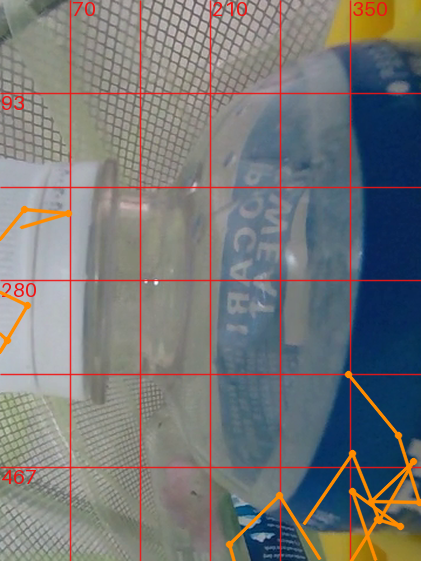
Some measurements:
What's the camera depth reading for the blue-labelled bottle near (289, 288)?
Approx. 5.9 cm
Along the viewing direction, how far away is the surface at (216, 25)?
Approx. 15.8 cm
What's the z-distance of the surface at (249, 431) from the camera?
Approx. 6.6 cm
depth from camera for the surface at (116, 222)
Approx. 7.7 cm
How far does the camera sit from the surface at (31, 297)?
Approx. 7.1 cm
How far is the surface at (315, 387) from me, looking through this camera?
Approx. 5.6 cm
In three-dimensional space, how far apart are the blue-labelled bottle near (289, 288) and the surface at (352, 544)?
Approx. 4.1 cm
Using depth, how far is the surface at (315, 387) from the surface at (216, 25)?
Approx. 14.2 cm
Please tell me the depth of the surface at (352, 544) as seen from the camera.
Approx. 6.8 cm
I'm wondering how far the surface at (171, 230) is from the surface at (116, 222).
Approx. 0.9 cm
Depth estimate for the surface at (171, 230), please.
Approx. 7.8 cm
